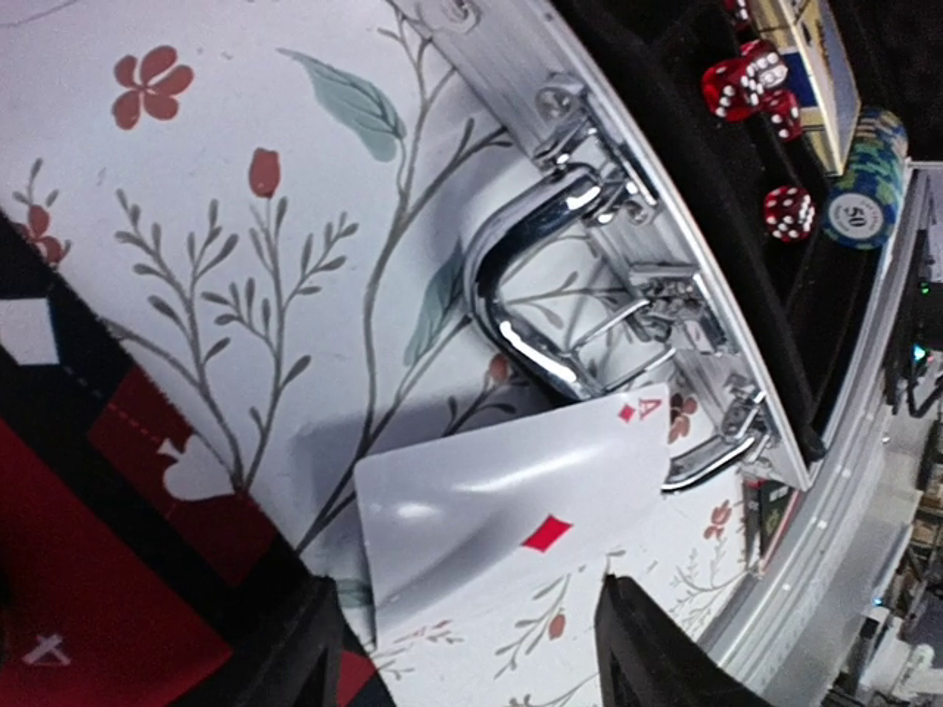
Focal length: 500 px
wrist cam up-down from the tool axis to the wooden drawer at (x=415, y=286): Not found
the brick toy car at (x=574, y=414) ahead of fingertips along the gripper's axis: Brick toy car not visible
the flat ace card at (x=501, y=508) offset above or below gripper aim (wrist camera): Up by 1.0 cm
